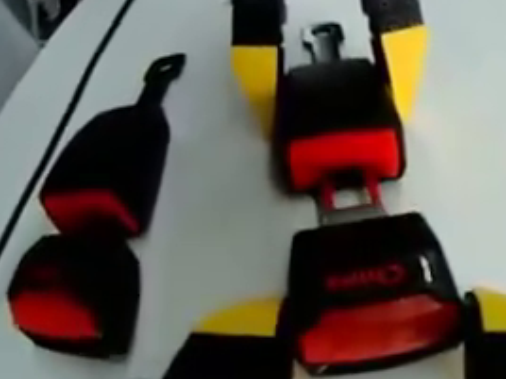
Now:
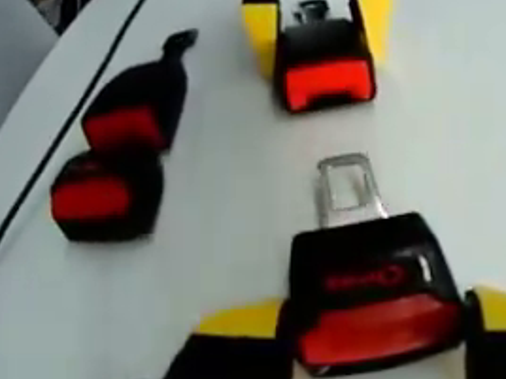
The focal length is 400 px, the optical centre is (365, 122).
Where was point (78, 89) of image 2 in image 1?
[51, 125]
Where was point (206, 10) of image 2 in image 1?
[198, 25]
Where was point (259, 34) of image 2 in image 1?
[254, 84]
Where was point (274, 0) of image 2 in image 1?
[275, 38]
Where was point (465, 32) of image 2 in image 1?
[504, 74]
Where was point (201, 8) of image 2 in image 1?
[192, 22]
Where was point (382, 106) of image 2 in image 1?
[410, 183]
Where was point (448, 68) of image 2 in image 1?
[488, 127]
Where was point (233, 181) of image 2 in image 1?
[224, 287]
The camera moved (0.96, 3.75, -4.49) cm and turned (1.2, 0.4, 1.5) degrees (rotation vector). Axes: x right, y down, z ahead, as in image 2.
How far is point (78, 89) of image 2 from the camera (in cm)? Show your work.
Same point in image 1: (51, 125)
Lens distortion: too large to triangulate
Depth by eye ≈ 25.4 cm
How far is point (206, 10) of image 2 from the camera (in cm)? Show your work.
Same point in image 1: (198, 25)
Lens distortion: too large to triangulate
Depth by eye ≈ 34.4 cm
